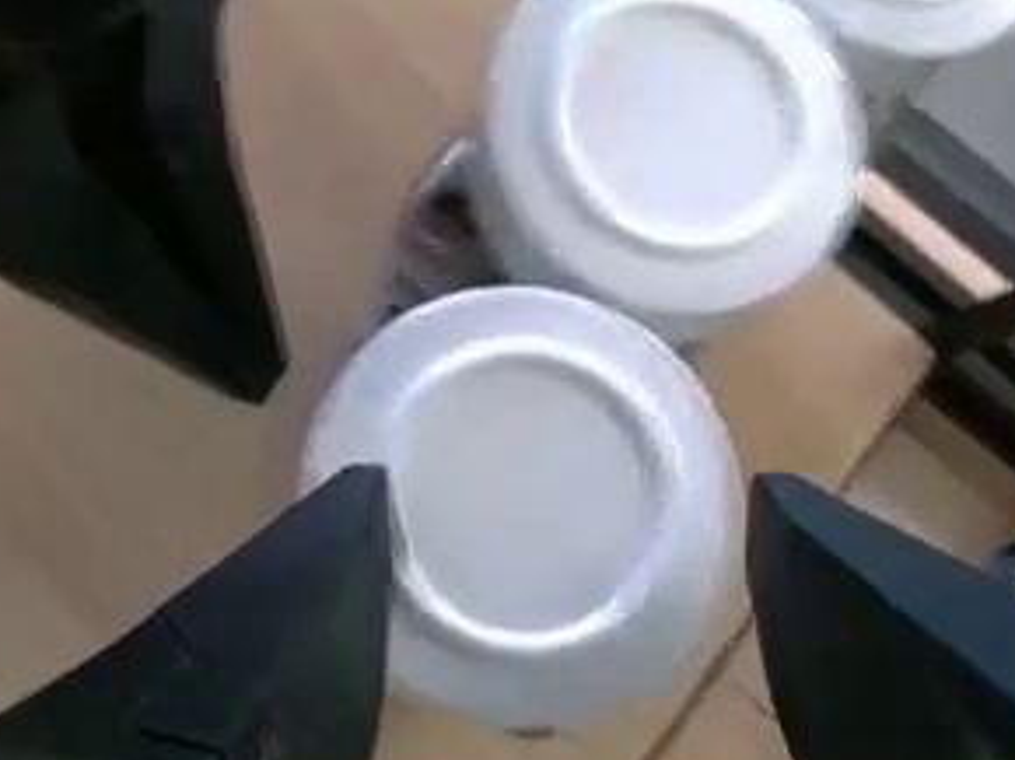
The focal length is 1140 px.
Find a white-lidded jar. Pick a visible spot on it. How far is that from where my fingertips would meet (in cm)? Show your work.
Where the fingertips would meet: pixel (577, 518), depth ~ 10.9 cm
White-lidded jar: pixel (537, 422), depth ~ 11.8 cm
Forward = object depth - fingertip depth = 11.8 - 10.9 = 0.9 cm
Right of the fingertips ~ -0.3 cm
Down from the fingertips ~ -0.8 cm
Total distance = sqrt(forward**2 + right**2 + down**2) = sqrt(0.9**2 + (-0.3)**2 + (-0.8)**2) = 1.2 cm
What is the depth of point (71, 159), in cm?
14.0
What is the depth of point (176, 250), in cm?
15.8
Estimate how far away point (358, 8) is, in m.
0.239
